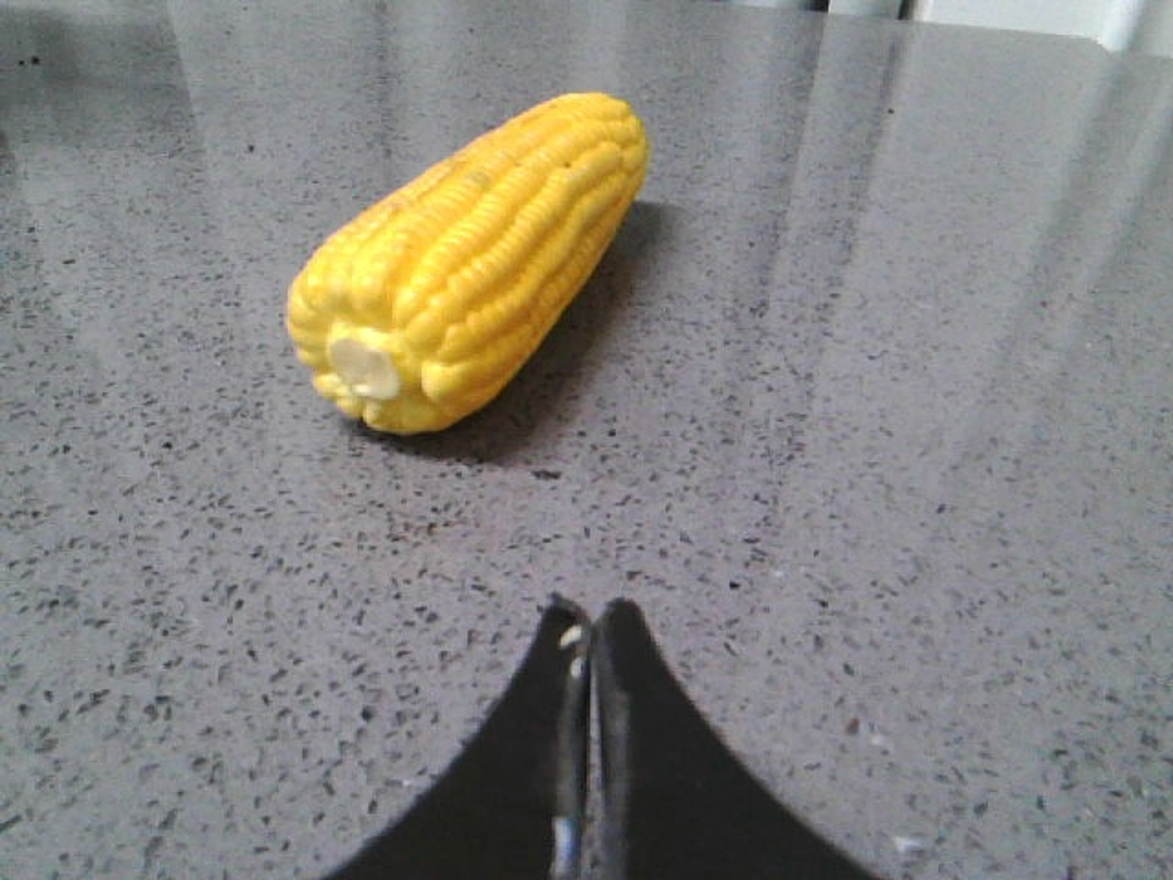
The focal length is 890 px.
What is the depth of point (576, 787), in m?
0.08
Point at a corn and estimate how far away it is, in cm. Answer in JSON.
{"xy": [422, 307], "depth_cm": 18.4}
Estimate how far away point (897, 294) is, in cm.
28.8
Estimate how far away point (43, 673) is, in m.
0.15
